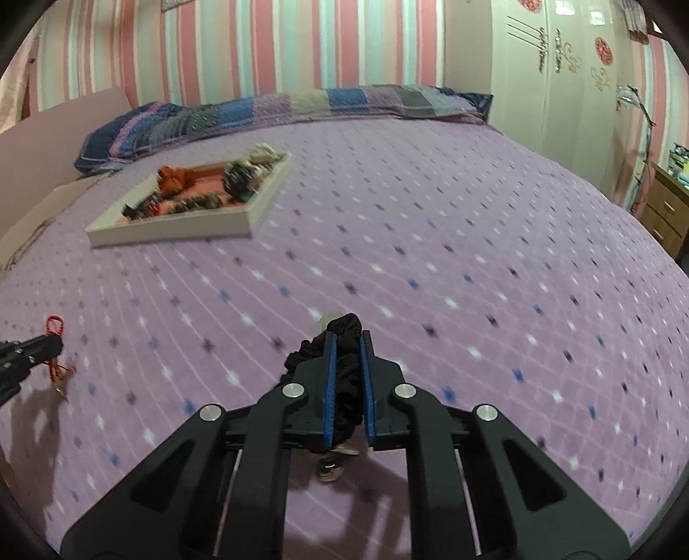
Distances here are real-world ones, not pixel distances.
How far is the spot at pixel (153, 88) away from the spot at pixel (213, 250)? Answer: Approximately 197.4 cm.
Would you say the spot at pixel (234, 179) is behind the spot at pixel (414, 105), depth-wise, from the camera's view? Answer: No.
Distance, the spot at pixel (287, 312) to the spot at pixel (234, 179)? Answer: Approximately 25.1 cm.
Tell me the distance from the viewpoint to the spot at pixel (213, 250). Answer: Approximately 26.8 cm.
